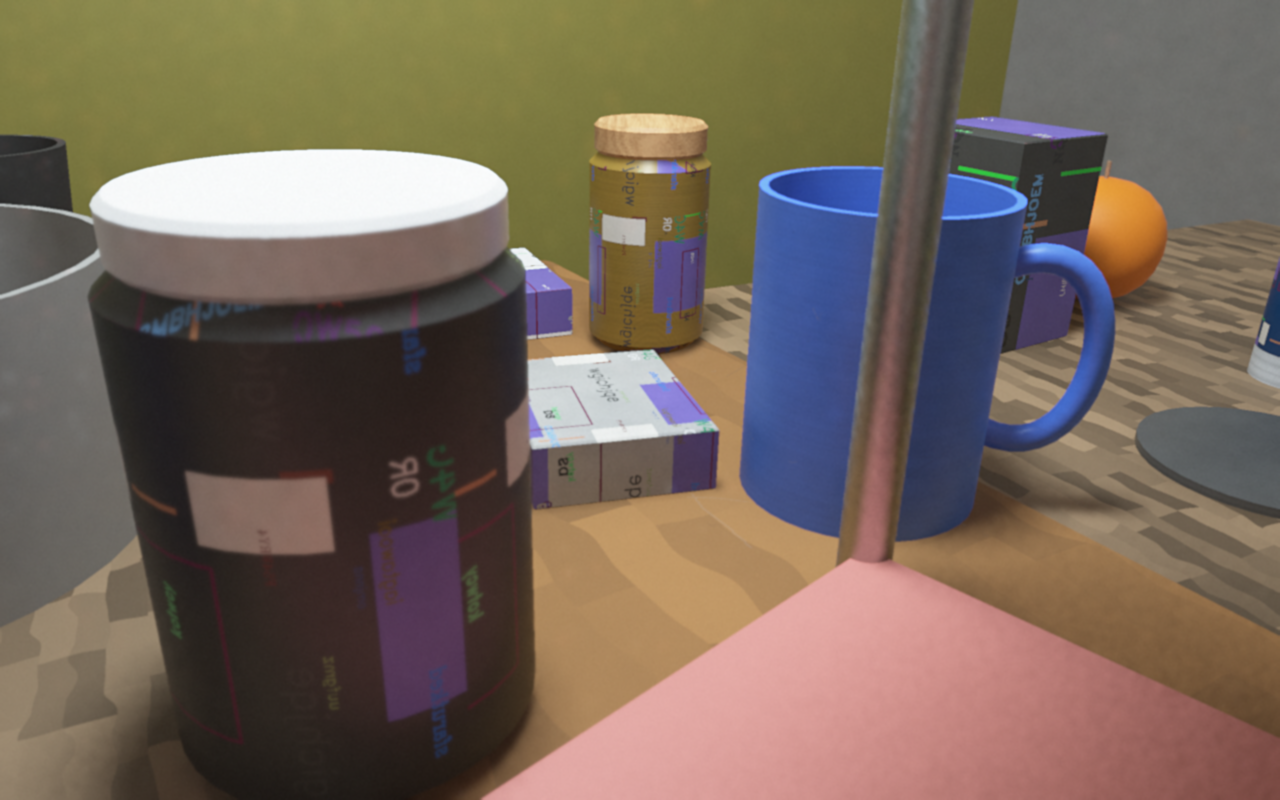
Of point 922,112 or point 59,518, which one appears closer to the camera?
point 922,112

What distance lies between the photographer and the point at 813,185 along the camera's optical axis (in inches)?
14.59

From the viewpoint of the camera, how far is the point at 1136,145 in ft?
9.77

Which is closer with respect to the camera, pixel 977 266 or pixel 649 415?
pixel 977 266

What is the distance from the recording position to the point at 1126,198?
22.44 inches

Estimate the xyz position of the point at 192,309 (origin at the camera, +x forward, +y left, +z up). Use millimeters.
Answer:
(176, 81, 16)

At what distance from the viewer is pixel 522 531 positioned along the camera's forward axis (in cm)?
22.9

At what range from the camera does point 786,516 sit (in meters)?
0.35

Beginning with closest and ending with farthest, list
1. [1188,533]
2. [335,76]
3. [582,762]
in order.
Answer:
1. [582,762]
2. [1188,533]
3. [335,76]

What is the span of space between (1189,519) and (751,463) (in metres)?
0.16

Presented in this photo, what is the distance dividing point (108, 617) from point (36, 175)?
20.3 centimetres

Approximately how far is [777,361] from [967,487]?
8.3 cm

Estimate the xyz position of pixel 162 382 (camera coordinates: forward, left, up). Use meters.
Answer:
(0.180, 0.088, 0.003)

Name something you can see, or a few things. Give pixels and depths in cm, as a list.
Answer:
- jar (648, 231): 47.2 cm

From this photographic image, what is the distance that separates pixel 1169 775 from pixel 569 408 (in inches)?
8.97

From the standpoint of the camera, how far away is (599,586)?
0.31m

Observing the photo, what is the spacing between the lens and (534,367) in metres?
0.41

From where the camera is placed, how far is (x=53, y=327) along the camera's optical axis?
28.2 cm
